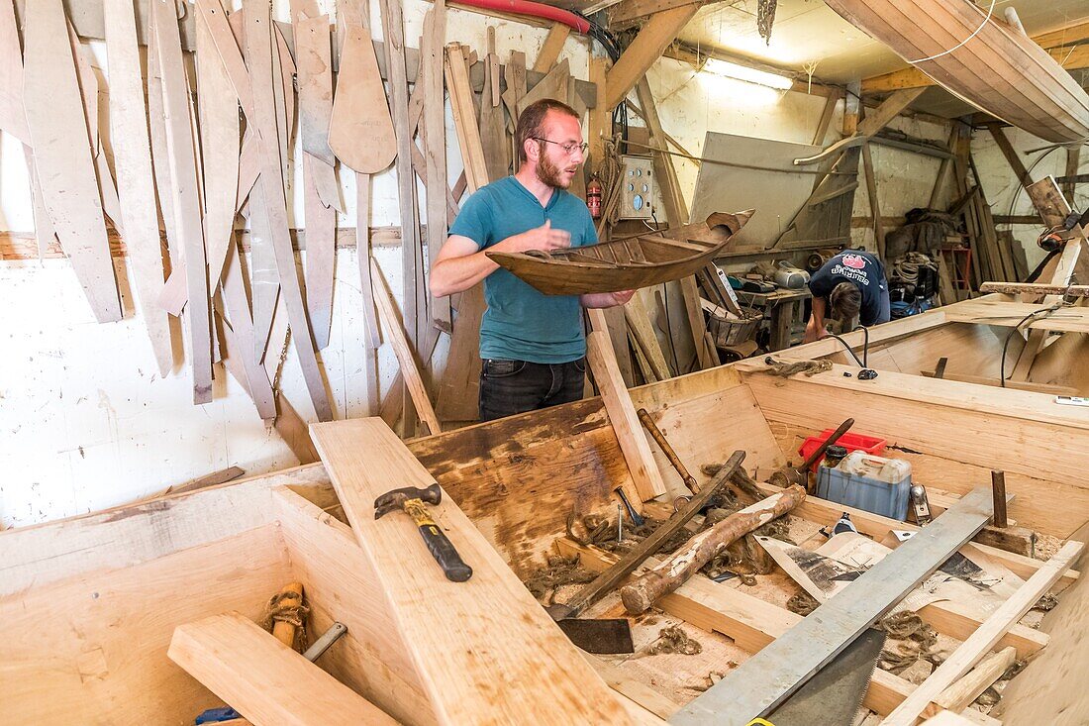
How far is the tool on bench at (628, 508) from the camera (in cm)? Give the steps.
Endpoints: (618, 486), (641, 526)
True size ≈ 13.6 cm
Size in the image = √((641 − 618)² + (526 − 486)²) = 46 px
Focal length ≈ 670 px
Depth = focal length × true size ÷ size in the image = 670 × 13.6 ÷ 46 = 198.1 cm
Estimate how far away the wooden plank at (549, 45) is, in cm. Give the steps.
Endpoints: (563, 25), (540, 72)
True size ≈ 27.7 cm
Size in the image = √((563 − 540)² + (72 − 25)²) = 52 px
Depth = focal length × true size ÷ size in the image = 670 × 27.7 ÷ 52 = 356.9 cm
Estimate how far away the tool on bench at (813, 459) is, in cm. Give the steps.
Endpoints: (770, 483), (854, 421)
True size ≈ 33.0 cm
Size in the image = √((854 − 770)² + (483 − 421)²) = 104 px
Depth = focal length × true size ÷ size in the image = 670 × 33.0 ÷ 104 = 212.6 cm
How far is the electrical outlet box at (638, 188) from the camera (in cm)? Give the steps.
Endpoints: (641, 157), (638, 219)
True size ≈ 37.6 cm
Size in the image = √((641 − 638)² + (219 − 157)²) = 62 px
Depth = focal length × true size ÷ size in the image = 670 × 37.6 ÷ 62 = 406.3 cm
